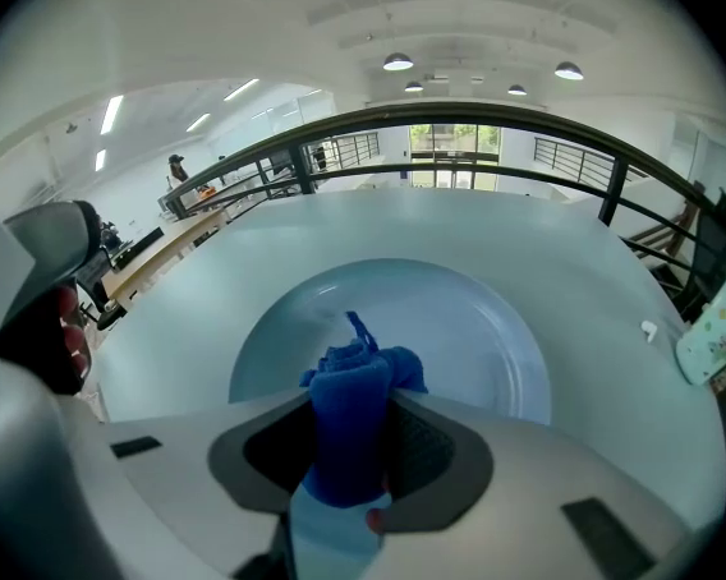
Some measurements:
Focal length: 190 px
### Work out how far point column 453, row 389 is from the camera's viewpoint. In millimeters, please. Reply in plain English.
Measured from the camera, point column 453, row 389 is 139mm away.

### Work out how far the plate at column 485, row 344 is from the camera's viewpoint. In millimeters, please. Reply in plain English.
Measured from the camera, the plate at column 485, row 344 is 155mm away.

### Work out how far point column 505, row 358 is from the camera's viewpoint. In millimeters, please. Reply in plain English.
Measured from the camera, point column 505, row 358 is 136mm away.

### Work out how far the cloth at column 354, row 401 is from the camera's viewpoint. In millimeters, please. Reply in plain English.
Measured from the camera, the cloth at column 354, row 401 is 77mm away.

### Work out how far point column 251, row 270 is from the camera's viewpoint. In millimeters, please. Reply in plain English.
Measured from the camera, point column 251, row 270 is 321mm away.

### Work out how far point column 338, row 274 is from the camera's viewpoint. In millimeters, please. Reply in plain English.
Measured from the camera, point column 338, row 274 is 223mm away.

